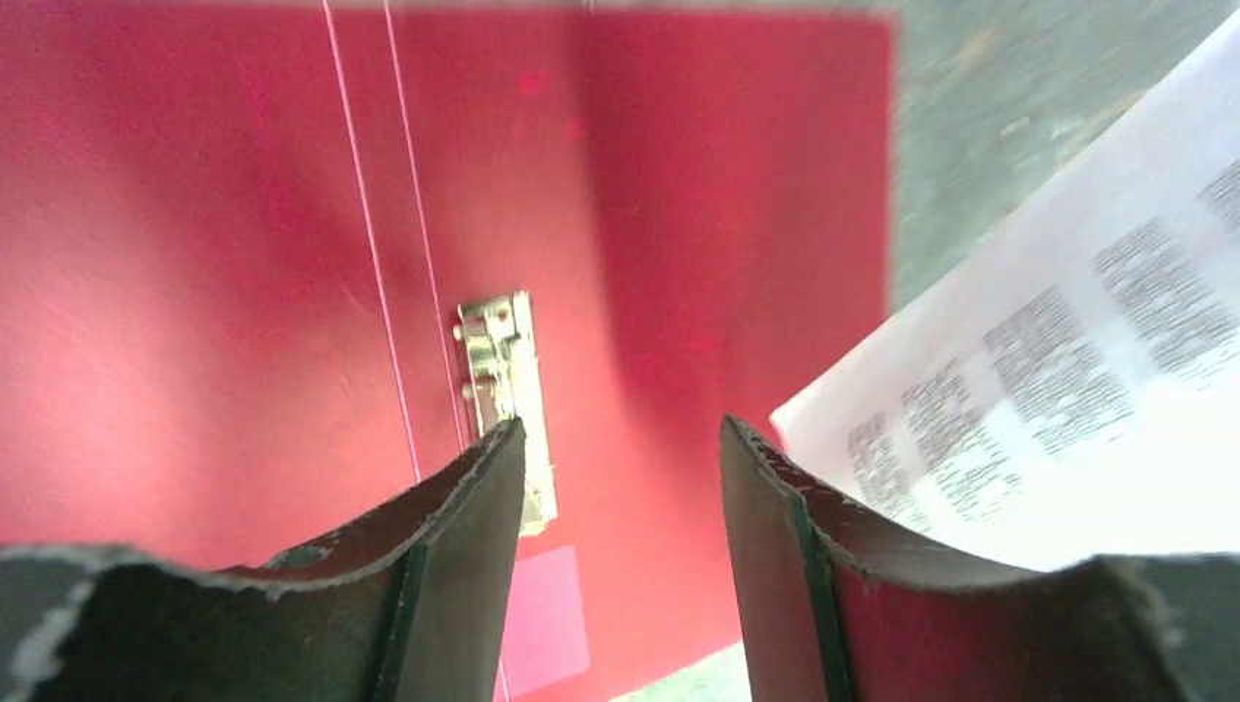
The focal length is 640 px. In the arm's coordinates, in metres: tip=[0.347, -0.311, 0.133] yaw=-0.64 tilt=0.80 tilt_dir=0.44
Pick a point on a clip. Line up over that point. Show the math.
Clip: pixel (503, 388)
Where the gripper would land: (493, 348)
Gap right in the picture ≈ 0.005 m
Gap up in the picture ≈ -0.018 m
Picture right, in the arm's axes = (cos(yaw), sin(yaw)) = (cos(-0.64), sin(-0.64)) = (0.802, -0.597)
Picture up, in the arm's axes = (-sin(yaw), cos(yaw)) = (0.597, 0.802)
Move = gap right × picture right + gap up × picture up = 0.005 × (0.802, -0.597) + (-0.018) × (0.597, 0.802) = (-0.007, -0.017) m
Target = tip + move = (0.347, -0.311) + (-0.007, -0.017) = (0.340, -0.328) m
Distance to move = √((-0.007)² + (-0.017)²) = 0.018 m
Lined up before moving (within 0.02 m)? 0.018 < 0.02, so yes
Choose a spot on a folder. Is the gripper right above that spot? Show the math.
Folder: pixel (220, 293)
Where the gripper would land: (493, 348)
Gap right in the picture ≈ -0.092 m
Gap up in the picture ≈ 0.026 m
Picture right, in the arm's axes = (cos(yaw), sin(yaw)) = (cos(-0.64), sin(-0.64)) = (0.802, -0.597)
Picture up, in the arm's axes = (-sin(yaw), cos(yaw)) = (0.597, 0.802)
Move = gap right × picture right + gap up × picture up = -0.092 × (0.802, -0.597) + 0.026 × (0.597, 0.802) = (-0.058, 0.076) m
Target = tip + move = (0.347, -0.311) + (-0.058, 0.076) = (0.289, -0.235) m
Distance to move = √((-0.058)² + 0.076²) = 0.096 m
Lined up (within 0.02 m)? 0.096 ≥ 0.02, so no
